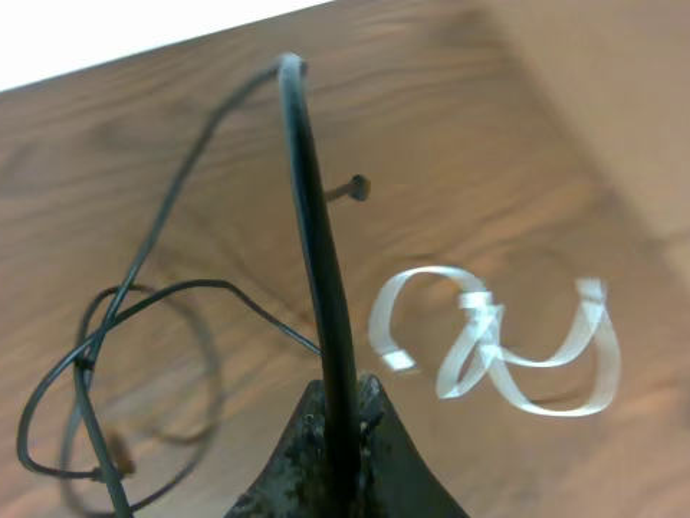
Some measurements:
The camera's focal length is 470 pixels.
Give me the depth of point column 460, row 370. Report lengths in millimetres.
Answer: 414 mm
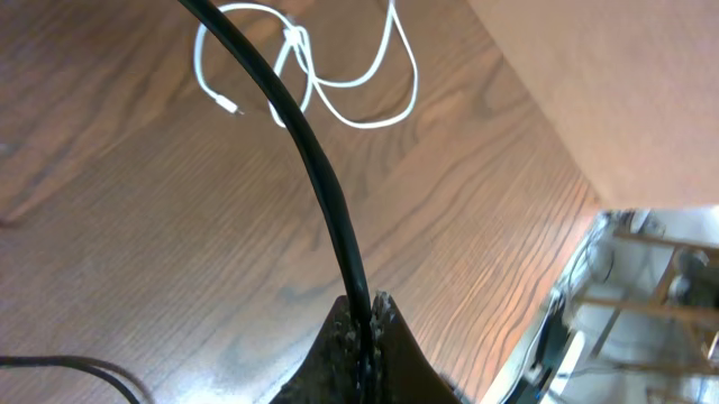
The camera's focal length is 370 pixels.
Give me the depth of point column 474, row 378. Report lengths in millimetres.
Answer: 415 mm
